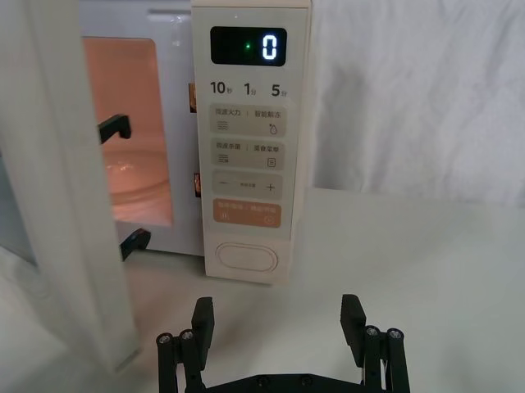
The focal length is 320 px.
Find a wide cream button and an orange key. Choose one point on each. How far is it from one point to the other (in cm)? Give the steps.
Wide cream button: pixel (244, 256), depth ≈ 29.6 cm
Orange key: pixel (248, 213), depth ≈ 27.6 cm
Difference across the image ≈ 4.1 cm
Depth difference = 29.6 - 27.6 = 2.0 cm
Total distance = sqrt(difference across the image^2 + depth difference^2) = sqrt(4.1^2 + 2.0^2) = 4.6 cm
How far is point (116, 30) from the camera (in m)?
0.229
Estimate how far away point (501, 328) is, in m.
0.286
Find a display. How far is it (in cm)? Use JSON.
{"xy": [248, 46], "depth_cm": 21.9}
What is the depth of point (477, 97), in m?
0.526
